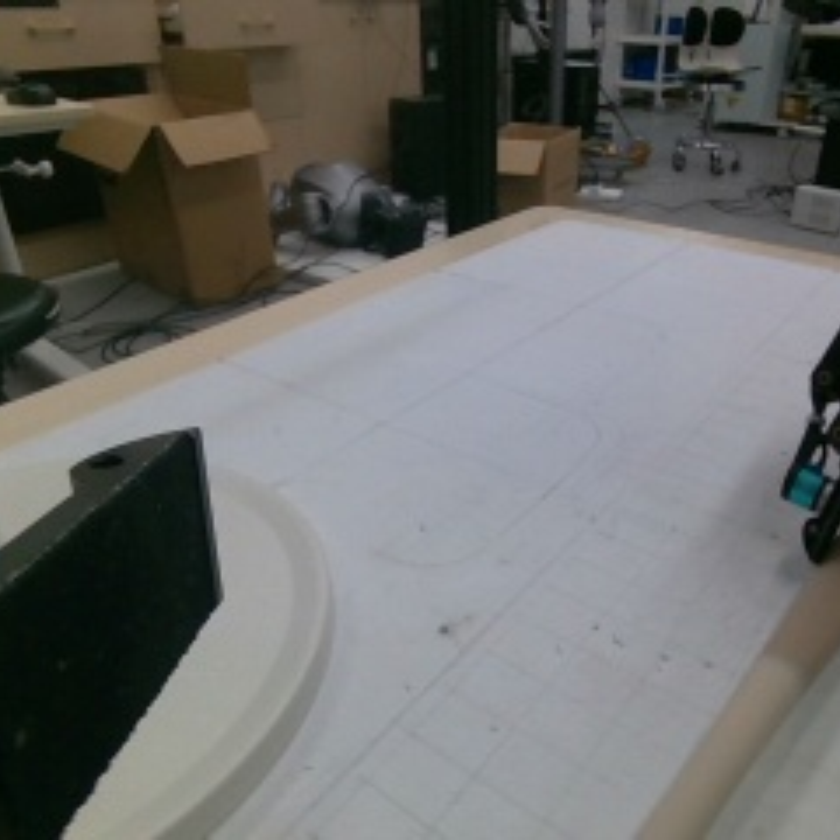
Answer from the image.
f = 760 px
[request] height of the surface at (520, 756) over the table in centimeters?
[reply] around 0.0 cm
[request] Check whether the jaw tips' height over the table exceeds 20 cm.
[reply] no
